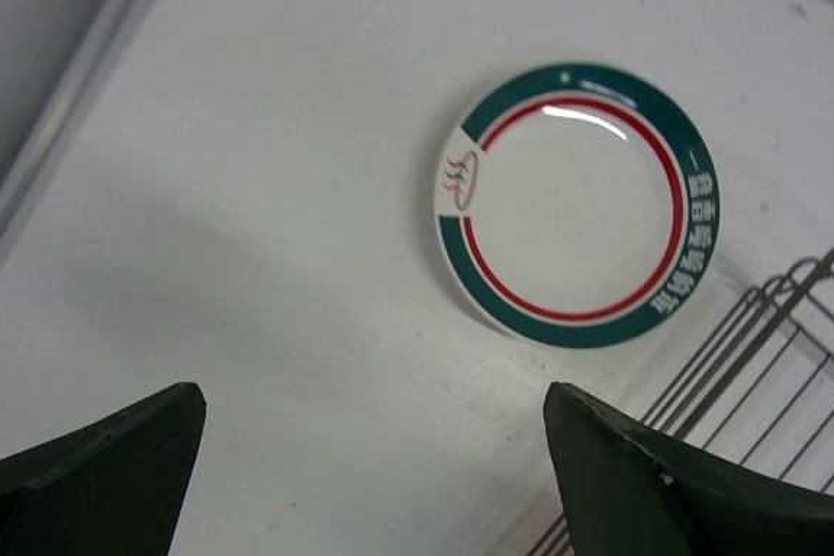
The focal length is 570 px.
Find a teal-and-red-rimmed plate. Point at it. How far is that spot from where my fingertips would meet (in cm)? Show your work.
Where the fingertips would meet: pixel (370, 395), depth: about 14.9 cm
Teal-and-red-rimmed plate: pixel (577, 201), depth: about 40.2 cm
Forward = object depth - fingertip depth = 40.2 - 14.9 = 25.3 cm
Right of the fingertips: about 13.8 cm
Down from the fingertips: about -11.0 cm
Total distance = sqrt(forward^2 + right^2 + down^2) = sqrt(25.3^2 + 13.8^2 + (-11.0)^2) = 30.8 cm
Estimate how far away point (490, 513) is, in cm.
41.1
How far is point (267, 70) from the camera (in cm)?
40.6
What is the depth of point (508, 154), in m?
0.397
